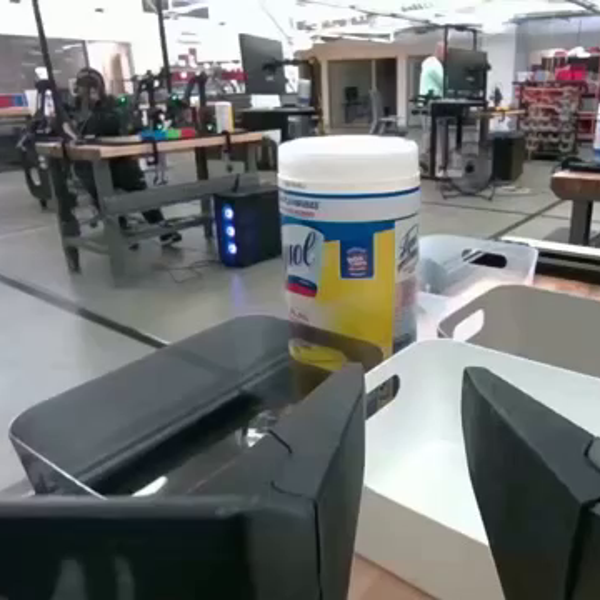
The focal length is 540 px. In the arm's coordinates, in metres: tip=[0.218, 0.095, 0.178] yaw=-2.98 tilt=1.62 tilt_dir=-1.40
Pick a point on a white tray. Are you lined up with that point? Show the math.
White tray: pixel (422, 539)
Where the gripper would land if lowered vertically: below the image
Gap right in the image ≈ 0.014 m
Gap up in the image ≈ 0.119 m
Image right, in the arm's axes = (cos(yaw), sin(yaw)) = (cos(-2.98), sin(-2.98)) = (-0.987, -0.161)
Image up, in the arm's axes = (-sin(yaw), cos(yaw)) = (0.161, -0.987)
Move = gap right × image right + gap up × image up = 0.014 × (-0.987, -0.161) + 0.119 × (0.161, -0.987) = (0.005, -0.120) m
Goal = tip + move = (0.218, 0.095) + (0.005, -0.120) = (0.223, -0.025) m
Distance to move = √(0.005² + (-0.120)²) = 0.120 m
Lined up (within 0.02 m)? 0.120 ≥ 0.02, so no
